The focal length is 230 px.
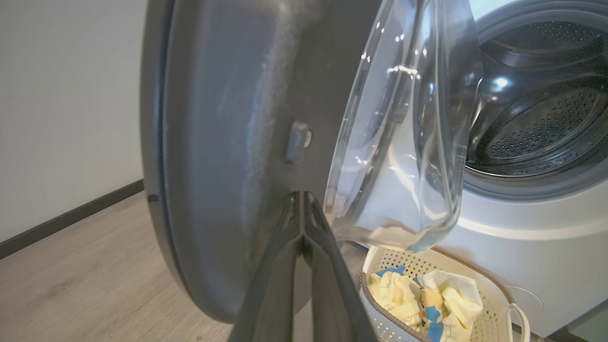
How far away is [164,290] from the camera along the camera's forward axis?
0.58m

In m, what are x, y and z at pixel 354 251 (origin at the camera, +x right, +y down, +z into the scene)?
(0.153, 0.259, 0.694)

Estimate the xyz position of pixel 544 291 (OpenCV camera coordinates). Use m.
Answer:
(0.505, 0.264, 0.454)

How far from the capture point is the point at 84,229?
0.72 meters

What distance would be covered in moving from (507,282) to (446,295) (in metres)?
0.16

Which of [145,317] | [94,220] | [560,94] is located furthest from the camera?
[94,220]

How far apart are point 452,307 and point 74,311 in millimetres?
840

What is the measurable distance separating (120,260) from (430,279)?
2.626ft

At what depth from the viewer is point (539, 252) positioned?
431mm

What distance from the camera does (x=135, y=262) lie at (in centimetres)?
64.4

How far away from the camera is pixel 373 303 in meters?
0.42

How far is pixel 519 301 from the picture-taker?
49.3 cm

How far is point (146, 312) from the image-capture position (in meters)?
0.53

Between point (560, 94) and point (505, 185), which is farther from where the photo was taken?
point (505, 185)

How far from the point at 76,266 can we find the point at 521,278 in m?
1.10

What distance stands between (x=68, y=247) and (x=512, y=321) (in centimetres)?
112.4

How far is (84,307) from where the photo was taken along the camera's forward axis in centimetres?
53.0

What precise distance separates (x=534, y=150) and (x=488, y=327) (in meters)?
0.35

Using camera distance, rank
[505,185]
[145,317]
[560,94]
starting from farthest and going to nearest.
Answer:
[145,317], [505,185], [560,94]

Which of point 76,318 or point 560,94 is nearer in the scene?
point 560,94

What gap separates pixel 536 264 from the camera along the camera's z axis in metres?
0.44

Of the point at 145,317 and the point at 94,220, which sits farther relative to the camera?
the point at 94,220

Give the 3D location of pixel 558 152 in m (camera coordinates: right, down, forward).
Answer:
(0.438, -0.021, 0.377)
